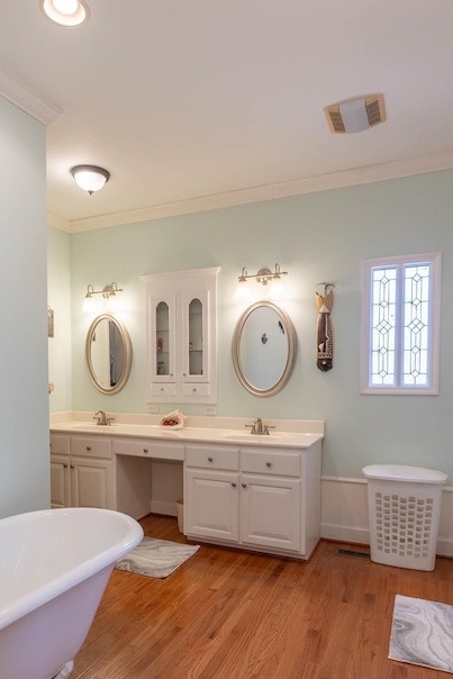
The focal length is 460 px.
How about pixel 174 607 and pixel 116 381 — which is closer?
pixel 174 607

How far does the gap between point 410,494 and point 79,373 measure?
10.3 ft

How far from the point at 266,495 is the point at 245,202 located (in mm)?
2315

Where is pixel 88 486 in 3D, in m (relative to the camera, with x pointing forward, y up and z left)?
(3.64, -1.23, 1.15)

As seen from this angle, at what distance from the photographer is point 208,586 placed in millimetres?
2616

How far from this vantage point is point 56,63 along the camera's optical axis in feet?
7.76

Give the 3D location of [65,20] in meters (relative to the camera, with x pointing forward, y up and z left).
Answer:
(2.11, 1.32, 0.69)

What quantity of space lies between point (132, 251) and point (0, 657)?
3.54 meters

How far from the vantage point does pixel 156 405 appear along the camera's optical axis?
4084mm

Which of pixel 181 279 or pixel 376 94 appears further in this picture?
pixel 181 279

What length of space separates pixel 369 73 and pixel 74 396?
3502mm

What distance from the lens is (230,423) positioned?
3.79 metres

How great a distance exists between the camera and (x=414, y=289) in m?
3.40

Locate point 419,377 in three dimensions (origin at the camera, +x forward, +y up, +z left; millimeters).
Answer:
(3318, -293, -1364)

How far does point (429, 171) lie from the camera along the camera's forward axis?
3.41 meters

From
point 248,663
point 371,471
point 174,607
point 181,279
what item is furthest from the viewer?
point 181,279

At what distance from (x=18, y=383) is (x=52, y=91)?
61.2 inches

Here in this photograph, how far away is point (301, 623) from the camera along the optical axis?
222 cm

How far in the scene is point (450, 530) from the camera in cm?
311

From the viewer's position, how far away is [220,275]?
3936 millimetres

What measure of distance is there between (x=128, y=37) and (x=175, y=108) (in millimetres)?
564

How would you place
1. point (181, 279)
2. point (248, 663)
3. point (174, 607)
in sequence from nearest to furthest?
point (248, 663), point (174, 607), point (181, 279)

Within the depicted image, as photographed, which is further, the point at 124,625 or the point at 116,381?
the point at 116,381
